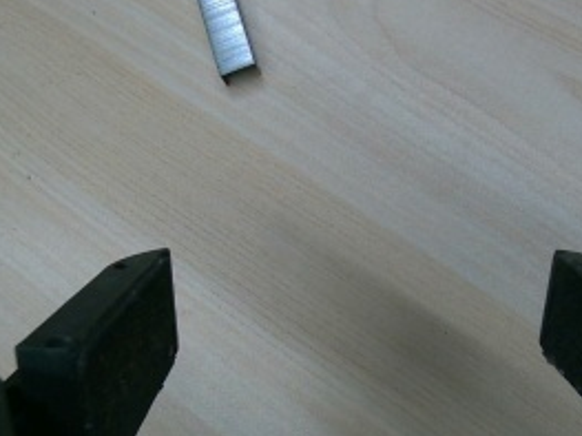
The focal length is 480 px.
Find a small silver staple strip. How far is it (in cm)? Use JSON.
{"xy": [222, 27], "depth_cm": 15.6}
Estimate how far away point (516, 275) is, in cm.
14.1
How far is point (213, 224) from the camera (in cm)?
15.5
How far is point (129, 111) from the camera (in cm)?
16.5
